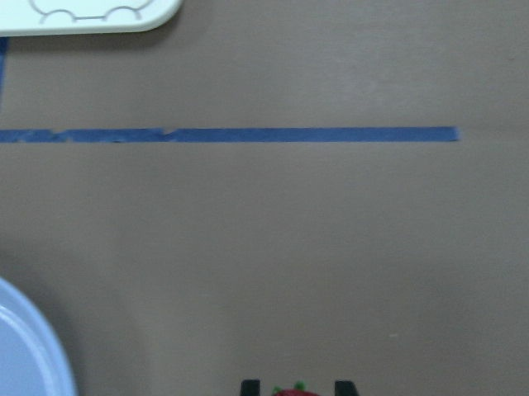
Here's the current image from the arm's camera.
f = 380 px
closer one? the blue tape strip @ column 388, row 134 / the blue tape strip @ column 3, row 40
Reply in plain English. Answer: Of the blue tape strip @ column 388, row 134 and the blue tape strip @ column 3, row 40, the one in front from the camera's view is the blue tape strip @ column 388, row 134.
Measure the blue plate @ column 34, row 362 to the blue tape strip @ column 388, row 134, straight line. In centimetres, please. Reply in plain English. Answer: Between the blue plate @ column 34, row 362 and the blue tape strip @ column 388, row 134, the distance is 27.1 centimetres.
